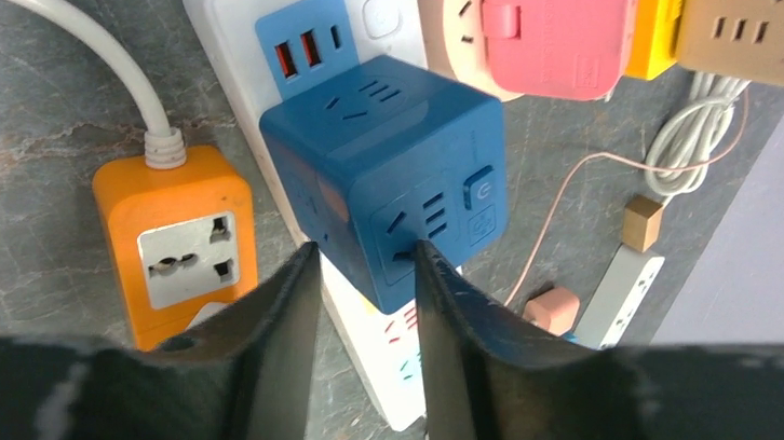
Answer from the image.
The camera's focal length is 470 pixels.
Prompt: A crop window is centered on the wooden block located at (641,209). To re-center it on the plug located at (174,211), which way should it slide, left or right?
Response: left

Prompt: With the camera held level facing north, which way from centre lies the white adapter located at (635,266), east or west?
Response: east

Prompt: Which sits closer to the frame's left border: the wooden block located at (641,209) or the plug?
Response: the plug

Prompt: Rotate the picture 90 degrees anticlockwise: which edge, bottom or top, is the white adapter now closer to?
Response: top

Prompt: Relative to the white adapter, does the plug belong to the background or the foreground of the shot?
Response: the foreground

